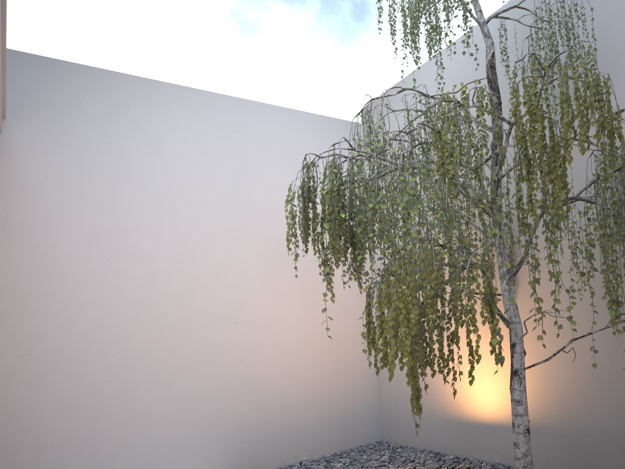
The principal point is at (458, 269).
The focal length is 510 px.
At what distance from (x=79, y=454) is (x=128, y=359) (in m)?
0.67

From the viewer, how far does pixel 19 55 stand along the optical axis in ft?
11.7

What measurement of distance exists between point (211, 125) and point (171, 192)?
0.69 meters

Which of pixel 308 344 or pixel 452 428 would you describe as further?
pixel 308 344

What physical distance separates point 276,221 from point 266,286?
59 cm

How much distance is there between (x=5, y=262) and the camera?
3.37 meters

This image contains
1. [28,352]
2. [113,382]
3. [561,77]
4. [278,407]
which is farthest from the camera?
[278,407]

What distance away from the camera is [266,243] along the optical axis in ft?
14.8

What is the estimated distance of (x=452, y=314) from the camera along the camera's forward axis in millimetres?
2223

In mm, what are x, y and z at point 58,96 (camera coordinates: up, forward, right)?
(1233, 3671, -2876)

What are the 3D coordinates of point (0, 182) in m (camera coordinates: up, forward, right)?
(0.57, 3.40, -3.04)

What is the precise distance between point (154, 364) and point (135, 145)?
5.54 ft

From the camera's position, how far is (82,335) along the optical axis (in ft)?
11.7

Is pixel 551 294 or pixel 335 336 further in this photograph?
pixel 335 336

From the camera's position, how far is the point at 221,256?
426cm

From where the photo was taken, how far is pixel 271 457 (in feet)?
14.1

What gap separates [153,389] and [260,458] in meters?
1.03

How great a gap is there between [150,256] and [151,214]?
330 mm

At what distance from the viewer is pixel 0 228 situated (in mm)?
3372

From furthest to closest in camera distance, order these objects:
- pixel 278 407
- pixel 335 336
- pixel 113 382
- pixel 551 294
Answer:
pixel 335 336
pixel 278 407
pixel 113 382
pixel 551 294

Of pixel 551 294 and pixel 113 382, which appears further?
pixel 113 382

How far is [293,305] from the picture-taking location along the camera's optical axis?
4611 millimetres

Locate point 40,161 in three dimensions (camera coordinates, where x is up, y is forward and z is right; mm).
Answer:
(746, 3555, -2899)
